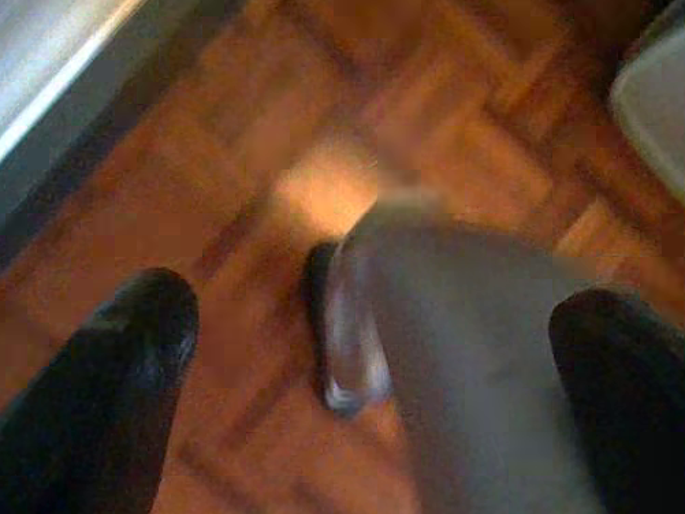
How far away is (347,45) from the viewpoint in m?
0.601

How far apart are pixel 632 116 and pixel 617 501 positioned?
0.612 meters

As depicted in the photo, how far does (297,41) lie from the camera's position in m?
0.594

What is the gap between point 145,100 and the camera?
1.837 feet

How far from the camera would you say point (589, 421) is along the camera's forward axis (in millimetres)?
89

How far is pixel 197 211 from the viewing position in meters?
0.584

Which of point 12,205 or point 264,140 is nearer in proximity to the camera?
point 12,205

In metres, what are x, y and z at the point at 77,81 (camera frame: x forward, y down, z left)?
(0.429, -0.134, 0.203)

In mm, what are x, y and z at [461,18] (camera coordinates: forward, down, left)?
(612, -258, -128)

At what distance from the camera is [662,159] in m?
0.609

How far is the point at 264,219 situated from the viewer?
595 millimetres

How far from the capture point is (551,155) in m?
0.623

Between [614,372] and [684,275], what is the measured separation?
654mm

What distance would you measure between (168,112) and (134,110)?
0.116 feet

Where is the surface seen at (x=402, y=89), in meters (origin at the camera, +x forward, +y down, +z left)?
(0.609, -0.181, -0.065)

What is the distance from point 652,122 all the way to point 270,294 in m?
0.441

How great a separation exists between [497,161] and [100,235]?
42.9 cm

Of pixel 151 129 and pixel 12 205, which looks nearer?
pixel 12 205

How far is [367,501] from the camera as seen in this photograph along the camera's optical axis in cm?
61.2

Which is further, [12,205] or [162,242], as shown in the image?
[162,242]

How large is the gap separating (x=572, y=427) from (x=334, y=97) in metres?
0.550
